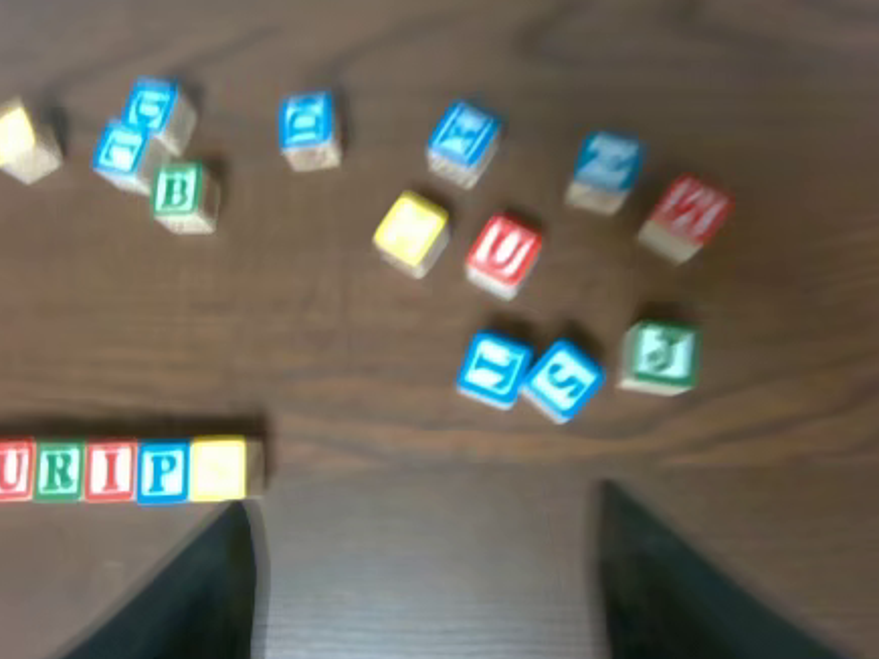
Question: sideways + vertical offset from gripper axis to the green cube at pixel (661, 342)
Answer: Aligning the claw with the green cube at pixel (661, 342) in the end effector's frame takes 12.7cm to the right and 8.2cm down.

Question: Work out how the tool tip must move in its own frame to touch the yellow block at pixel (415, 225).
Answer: Shift 0.3cm to the right, 3.8cm down and 27.4cm forward.

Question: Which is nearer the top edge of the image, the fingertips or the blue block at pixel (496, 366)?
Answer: The blue block at pixel (496, 366) is closer to the top edge than the fingertips.

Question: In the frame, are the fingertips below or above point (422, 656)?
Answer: The fingertips appear above point (422, 656) in the frame.

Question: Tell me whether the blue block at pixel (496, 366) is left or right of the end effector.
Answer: Pretty sure it's right.

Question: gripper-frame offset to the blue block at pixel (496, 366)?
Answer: The fingertips will meet the blue block at pixel (496, 366) after a gripper-frame move of 4.5cm to the right, 9.7cm down and 22.2cm forward.

